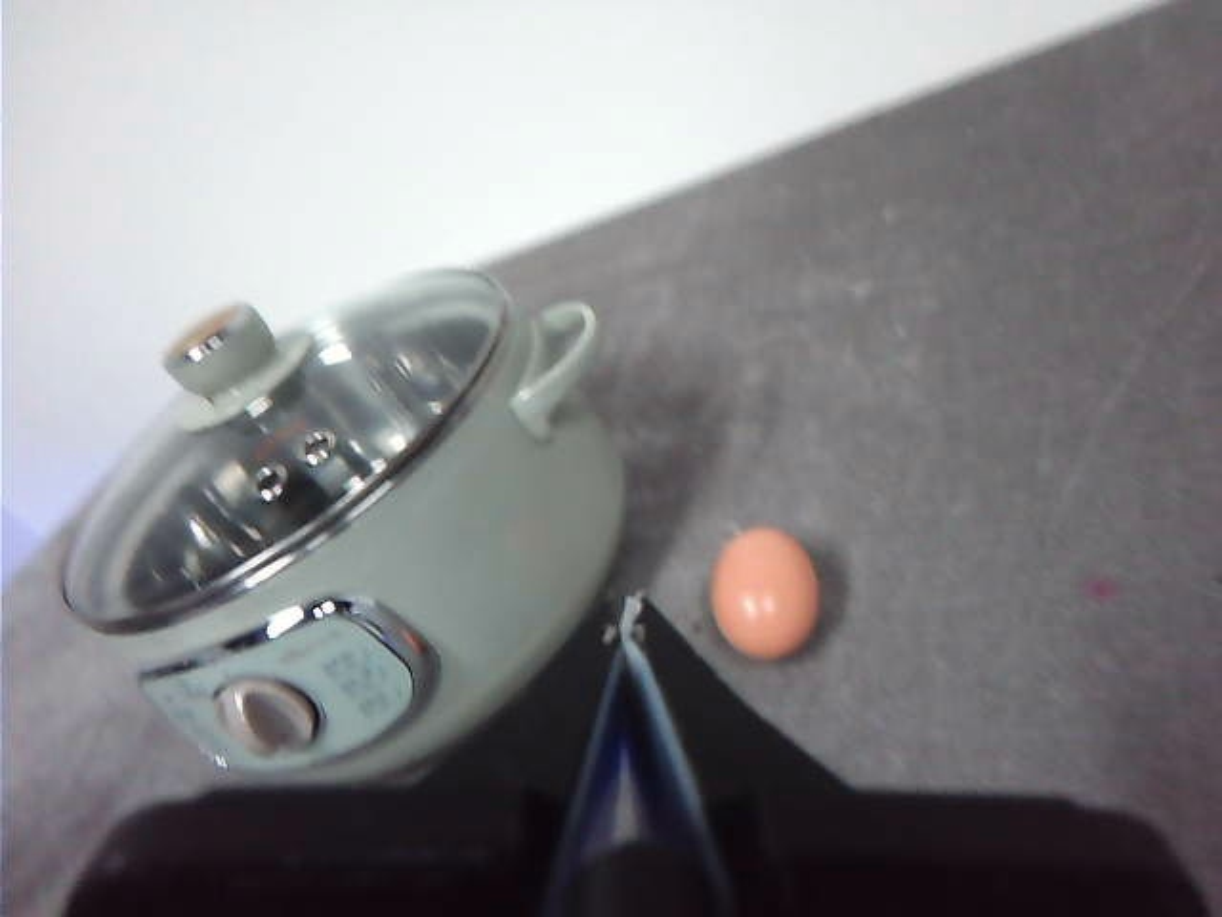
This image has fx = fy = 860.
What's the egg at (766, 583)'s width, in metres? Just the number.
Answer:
0.043
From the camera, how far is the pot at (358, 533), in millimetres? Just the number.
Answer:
317
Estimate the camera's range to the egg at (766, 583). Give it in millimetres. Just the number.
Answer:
338
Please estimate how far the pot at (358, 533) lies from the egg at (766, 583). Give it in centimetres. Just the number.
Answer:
15.7
